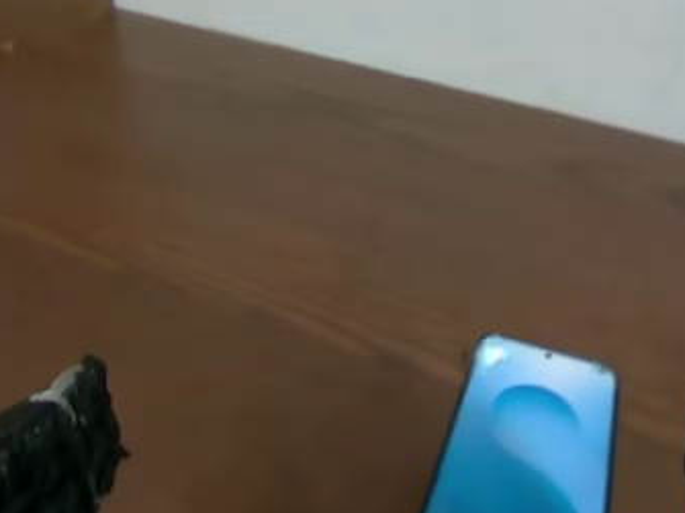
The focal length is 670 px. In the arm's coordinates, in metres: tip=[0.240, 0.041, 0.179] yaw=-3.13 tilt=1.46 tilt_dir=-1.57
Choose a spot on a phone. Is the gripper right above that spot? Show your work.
Phone: pixel (520, 479)
Where the gripper would land: below the picture
Gap right in the picture ≈ 0.068 m
Gap up in the picture ≈ 0.116 m
Picture right, in the arm's axes = (cos(yaw), sin(yaw)) = (cos(-3.13), sin(-3.13)) = (-1.000, -0.012)
Picture up, in the arm's axes = (-sin(yaw), cos(yaw)) = (0.012, -1.000)
Move = gap right × picture right + gap up × picture up = 0.068 × (-1.000, -0.012) + 0.116 × (0.012, -1.000) = (-0.067, -0.117) m
Goal = tip + move = (0.240, 0.041) + (-0.067, -0.117) = (0.173, -0.076) m
Length of the move = √((-0.067)² + (-0.117)²) = 0.135 m
Lined up (within 0.02 m)? 0.135 ≥ 0.02, so no
